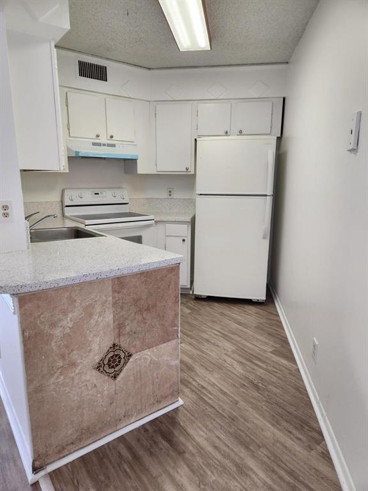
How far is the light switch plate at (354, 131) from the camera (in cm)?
140.9
